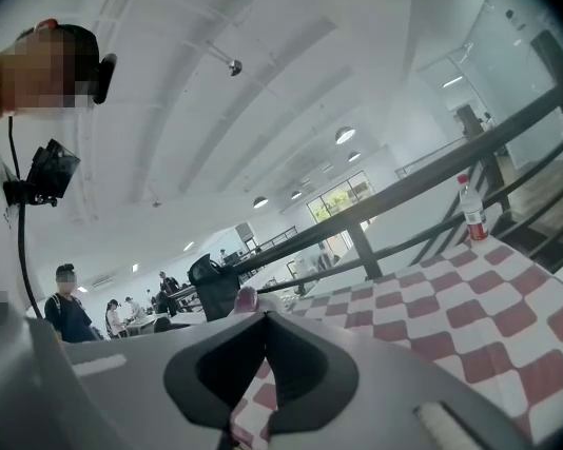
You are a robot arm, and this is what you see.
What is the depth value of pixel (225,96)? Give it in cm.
265.0

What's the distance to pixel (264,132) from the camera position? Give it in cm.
406.2

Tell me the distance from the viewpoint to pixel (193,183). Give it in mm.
4319

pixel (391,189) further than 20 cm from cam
Yes.

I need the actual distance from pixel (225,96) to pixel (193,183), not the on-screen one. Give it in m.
2.633

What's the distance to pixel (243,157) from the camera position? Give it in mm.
4581

